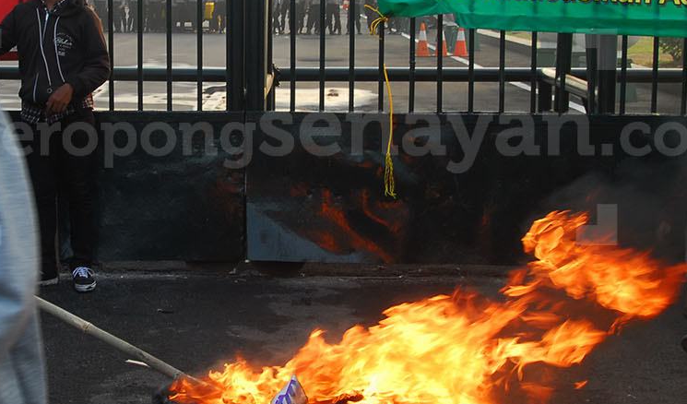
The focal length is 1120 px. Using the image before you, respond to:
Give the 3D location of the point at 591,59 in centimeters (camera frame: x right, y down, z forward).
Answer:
(159, -92, 731)

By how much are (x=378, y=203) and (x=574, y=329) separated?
1.75 meters

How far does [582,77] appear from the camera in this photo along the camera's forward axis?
9.24m

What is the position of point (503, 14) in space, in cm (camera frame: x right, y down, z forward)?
(92, -109, 657)

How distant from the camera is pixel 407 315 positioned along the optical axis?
5.07 metres

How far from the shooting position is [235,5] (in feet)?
22.3

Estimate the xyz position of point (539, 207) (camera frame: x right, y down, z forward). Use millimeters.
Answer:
(1204, 27, 7035)

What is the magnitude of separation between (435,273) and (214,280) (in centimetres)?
142

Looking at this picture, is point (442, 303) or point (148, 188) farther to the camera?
point (148, 188)

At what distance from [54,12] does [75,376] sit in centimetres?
230

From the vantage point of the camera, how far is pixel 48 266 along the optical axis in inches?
269

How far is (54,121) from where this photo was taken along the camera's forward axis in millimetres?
6630

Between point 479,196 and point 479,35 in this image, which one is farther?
point 479,35

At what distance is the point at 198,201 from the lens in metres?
6.98

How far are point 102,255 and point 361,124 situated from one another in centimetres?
184

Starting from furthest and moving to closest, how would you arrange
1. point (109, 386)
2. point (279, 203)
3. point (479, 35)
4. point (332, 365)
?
point (479, 35) > point (279, 203) > point (109, 386) > point (332, 365)

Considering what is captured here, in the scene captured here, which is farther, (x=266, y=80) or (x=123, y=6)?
(x=123, y=6)

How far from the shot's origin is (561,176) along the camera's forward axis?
700 cm

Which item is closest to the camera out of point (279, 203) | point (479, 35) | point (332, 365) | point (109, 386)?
point (332, 365)

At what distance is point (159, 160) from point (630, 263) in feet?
9.63

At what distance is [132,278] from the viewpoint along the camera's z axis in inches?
280

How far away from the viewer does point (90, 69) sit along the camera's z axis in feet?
21.5

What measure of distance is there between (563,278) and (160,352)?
84.6 inches
